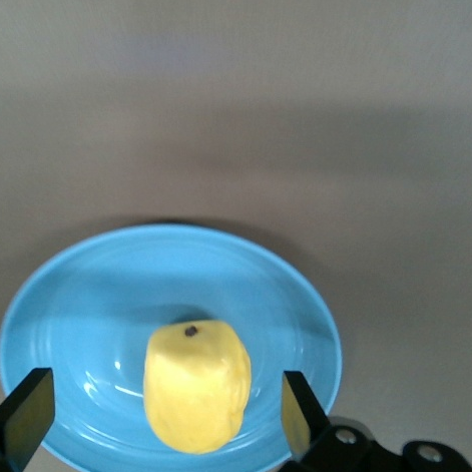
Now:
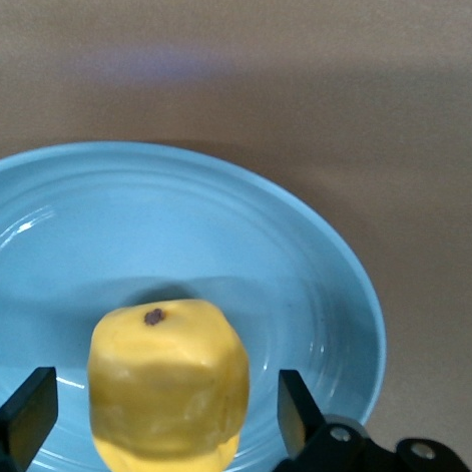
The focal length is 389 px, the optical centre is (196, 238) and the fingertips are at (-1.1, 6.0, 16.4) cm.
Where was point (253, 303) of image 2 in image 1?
[252, 321]
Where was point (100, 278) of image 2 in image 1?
[150, 304]
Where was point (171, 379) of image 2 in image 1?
[202, 372]
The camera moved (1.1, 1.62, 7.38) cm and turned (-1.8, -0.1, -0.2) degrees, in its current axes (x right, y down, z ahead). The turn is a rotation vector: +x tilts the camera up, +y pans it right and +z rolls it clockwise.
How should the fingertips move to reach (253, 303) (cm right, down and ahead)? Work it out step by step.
Match in image 1: (252, 321)
Lens distortion: small
Without the rotation = (252, 321) rotated by (1.8, 0.1, 0.2) degrees = (252, 309)
Shift in y = 309 − 303 = 6 px, too small to triangulate
Depth by eye ≈ 15.5 cm
Right of the camera = (x − centre x) × depth ÷ focal length = (253 − 196) × 15.5 ÷ 389 = 2.3 cm
Down from the camera = (y − centre y) × depth ÷ focal length = (303 − 238) × 15.5 ÷ 389 = 2.6 cm
Offset = (right, down, depth) − fingertips = (2.3, 2.6, 15.5) − (-1.1, 6.0, 16.4) = (3.4, -3.4, -0.9) cm
Between the fingers? no
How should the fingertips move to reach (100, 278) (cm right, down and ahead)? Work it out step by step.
Match in image 1: (150, 304)
Lens distortion: small
Without the rotation = (150, 304) rotated by (1.8, 0.1, 0.2) degrees = (151, 291)
Shift in x = 151 − 100 = 51 px
Pixels from centre = 151 − 196 = -45 px
Depth = (focal length × move right − pixels from centre × move ahead) ÷ shift = (389 × 1.1 − (-45) × 7.38) ÷ 51 = (427.9 − (-332.1)) ÷ 51 = 760 ÷ 51 = 14.9 cm
Right of the camera = (x − centre x) × depth ÷ focal length = (100 − 196) × 14.9 ÷ 389 = -3.7 cm
Down from the camera = (y − centre y) × depth ÷ focal length = (278 − 238) × 14.9 ÷ 389 = 1.5 cm
Offset = (right, down, depth) − fingertips = (-3.7, 1.5, 14.9) − (-1.1, 6.0, 16.4) = (-2.6, -4.5, -1.5) cm
Between the fingers? no
